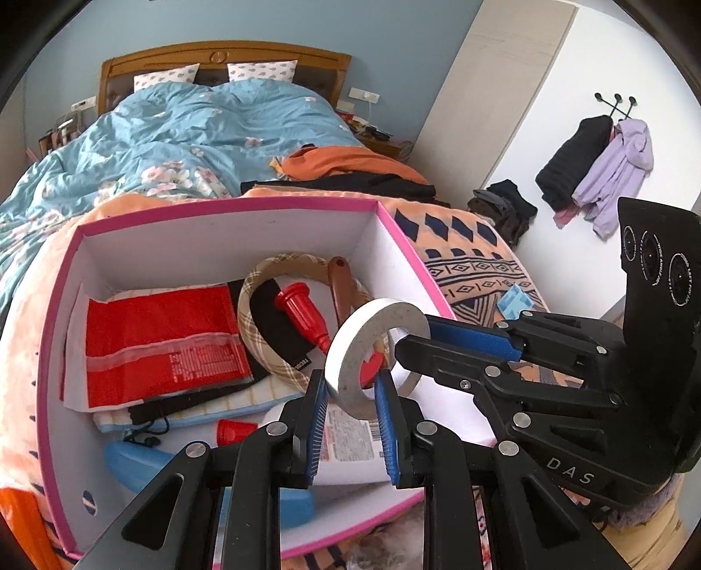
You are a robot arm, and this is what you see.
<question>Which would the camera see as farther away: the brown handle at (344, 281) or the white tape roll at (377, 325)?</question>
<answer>the brown handle</answer>
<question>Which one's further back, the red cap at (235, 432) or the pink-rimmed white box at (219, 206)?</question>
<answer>the pink-rimmed white box</answer>
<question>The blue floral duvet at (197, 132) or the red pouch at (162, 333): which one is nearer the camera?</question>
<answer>the red pouch</answer>
